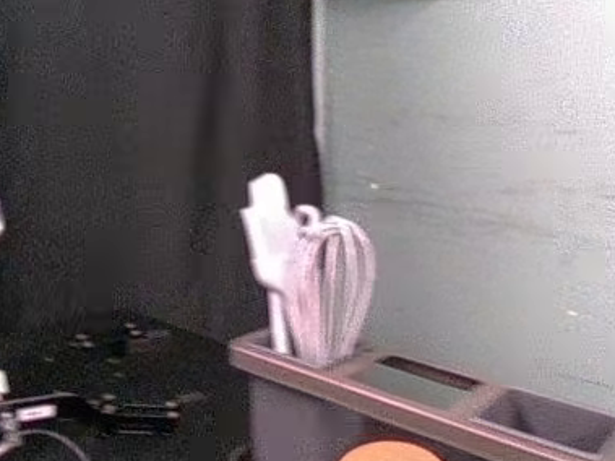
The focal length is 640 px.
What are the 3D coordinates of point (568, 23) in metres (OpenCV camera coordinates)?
(0.320, -0.253, 0.771)

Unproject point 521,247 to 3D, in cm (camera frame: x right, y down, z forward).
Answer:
(29.2, 2.3, 85.4)

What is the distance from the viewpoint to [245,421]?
62.0cm

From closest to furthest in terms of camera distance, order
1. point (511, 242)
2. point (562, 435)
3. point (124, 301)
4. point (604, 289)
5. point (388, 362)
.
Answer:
point (562, 435) → point (388, 362) → point (604, 289) → point (511, 242) → point (124, 301)

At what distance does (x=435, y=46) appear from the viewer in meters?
0.89

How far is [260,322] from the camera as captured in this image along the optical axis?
3.511 ft

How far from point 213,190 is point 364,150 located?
24.0cm

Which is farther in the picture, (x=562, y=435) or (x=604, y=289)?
(x=604, y=289)

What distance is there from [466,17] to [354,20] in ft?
0.61

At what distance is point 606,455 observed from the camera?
263 millimetres

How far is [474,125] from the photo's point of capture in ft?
2.86

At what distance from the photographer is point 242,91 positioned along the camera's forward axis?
97.5 centimetres

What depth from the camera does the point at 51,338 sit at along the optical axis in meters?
0.86

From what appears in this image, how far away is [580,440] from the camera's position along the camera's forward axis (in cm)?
30.4

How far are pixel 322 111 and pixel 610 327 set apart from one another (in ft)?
1.76

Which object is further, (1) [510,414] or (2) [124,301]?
(2) [124,301]

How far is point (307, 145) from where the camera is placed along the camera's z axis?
101.9 centimetres

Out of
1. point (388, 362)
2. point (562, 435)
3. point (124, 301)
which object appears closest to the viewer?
point (562, 435)

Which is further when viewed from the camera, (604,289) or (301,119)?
(301,119)

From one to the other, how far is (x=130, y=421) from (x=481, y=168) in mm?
608

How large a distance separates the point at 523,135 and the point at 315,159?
1.096 ft

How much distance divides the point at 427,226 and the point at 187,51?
42.7cm

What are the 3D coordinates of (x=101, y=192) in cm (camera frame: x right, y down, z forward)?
(-28.3, -5.2, 90.2)
